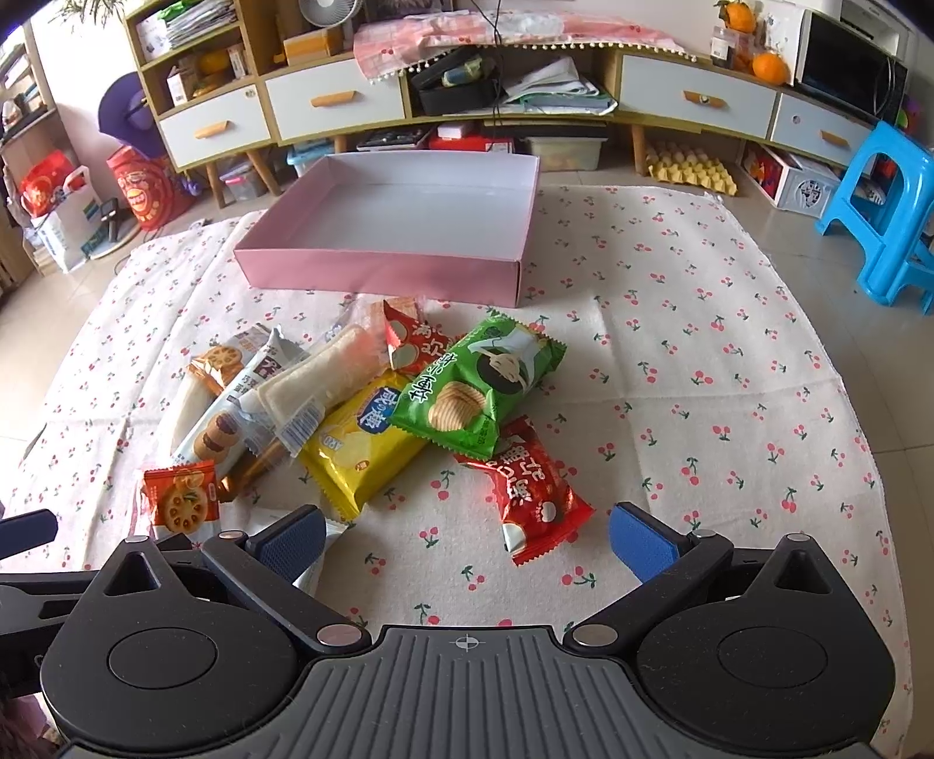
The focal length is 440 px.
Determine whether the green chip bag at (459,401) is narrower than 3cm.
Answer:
No.
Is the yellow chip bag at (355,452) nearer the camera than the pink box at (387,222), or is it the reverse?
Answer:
The yellow chip bag is nearer the lens.
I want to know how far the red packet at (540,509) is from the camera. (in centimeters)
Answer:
It's roughly 21.5cm from the lens.
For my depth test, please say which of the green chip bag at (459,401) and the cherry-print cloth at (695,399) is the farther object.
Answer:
That would be the cherry-print cloth.
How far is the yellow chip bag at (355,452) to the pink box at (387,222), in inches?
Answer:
Around 10.6in.
